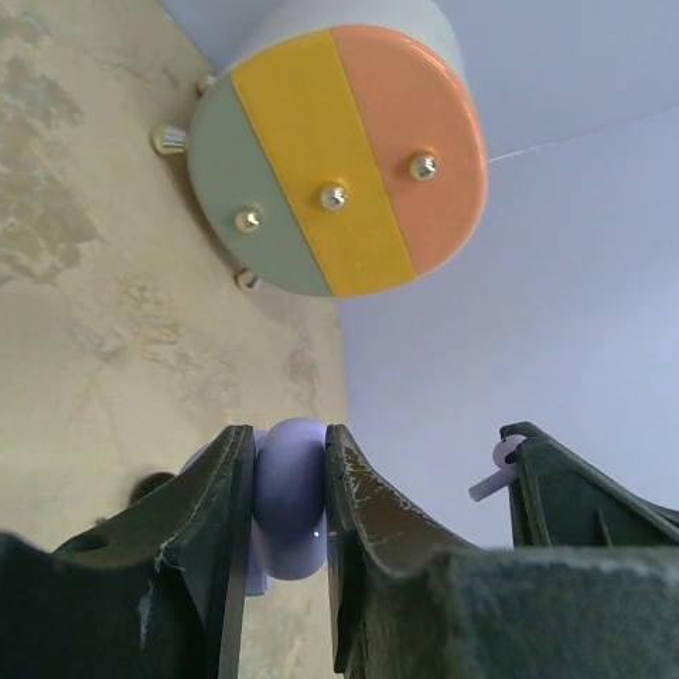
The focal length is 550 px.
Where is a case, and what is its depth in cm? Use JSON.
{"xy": [289, 502], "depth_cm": 13.4}
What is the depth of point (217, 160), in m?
0.440
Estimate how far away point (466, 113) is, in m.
0.392
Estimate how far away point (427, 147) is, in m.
0.411
